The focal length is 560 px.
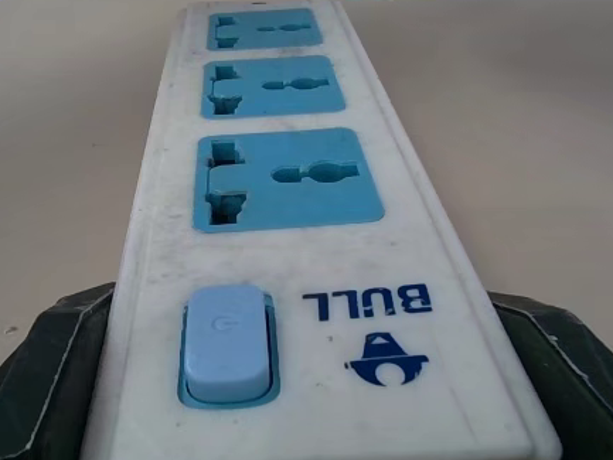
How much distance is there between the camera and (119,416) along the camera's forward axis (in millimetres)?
63

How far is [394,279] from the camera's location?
8.2 centimetres

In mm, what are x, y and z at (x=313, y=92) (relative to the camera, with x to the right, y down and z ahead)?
(1, -32, 132)

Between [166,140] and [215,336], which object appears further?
[166,140]

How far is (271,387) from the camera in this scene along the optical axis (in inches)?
2.67

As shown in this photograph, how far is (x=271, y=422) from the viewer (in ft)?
0.212

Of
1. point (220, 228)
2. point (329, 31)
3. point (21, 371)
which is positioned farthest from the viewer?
point (329, 31)

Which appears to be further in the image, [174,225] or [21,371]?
[174,225]

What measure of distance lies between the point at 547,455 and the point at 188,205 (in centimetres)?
6.5

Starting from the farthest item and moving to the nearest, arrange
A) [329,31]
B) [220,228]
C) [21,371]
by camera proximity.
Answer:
[329,31], [220,228], [21,371]

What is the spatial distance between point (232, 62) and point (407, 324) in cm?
9.4

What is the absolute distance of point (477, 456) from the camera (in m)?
0.063

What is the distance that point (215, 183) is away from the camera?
0.103 m

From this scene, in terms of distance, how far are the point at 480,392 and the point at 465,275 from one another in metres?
0.020

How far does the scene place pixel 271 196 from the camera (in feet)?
0.326

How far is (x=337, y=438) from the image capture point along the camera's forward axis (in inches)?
2.50

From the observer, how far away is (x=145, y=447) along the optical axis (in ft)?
0.199

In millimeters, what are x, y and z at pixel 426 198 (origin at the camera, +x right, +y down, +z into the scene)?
(21, -5, 101)

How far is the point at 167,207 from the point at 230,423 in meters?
0.045

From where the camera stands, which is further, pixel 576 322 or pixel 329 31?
pixel 329 31

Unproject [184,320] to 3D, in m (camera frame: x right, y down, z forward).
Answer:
(-0.017, 0.012, 0.075)
